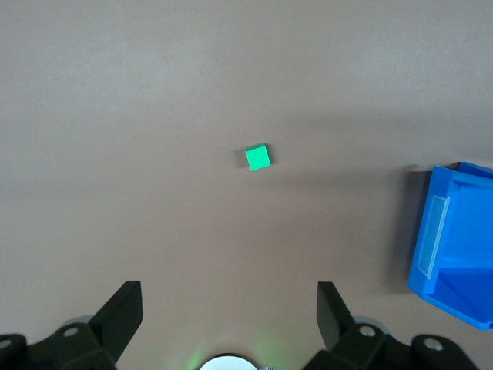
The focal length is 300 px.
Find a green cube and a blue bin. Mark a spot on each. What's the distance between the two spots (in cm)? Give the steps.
Green cube: at (257, 156), depth ≈ 51.3 cm
Blue bin: at (451, 275), depth ≈ 59.2 cm
Offset in the image plane ≈ 45.3 cm
Depth offset = 59.2 - 51.3 = 7.9 cm
Total distance = √(offset in the image plane² + depth offset²) = √(45.3² + 7.9²) = 46.0 cm
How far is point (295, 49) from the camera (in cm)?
48.3
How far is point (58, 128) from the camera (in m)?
0.527
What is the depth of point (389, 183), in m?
0.551
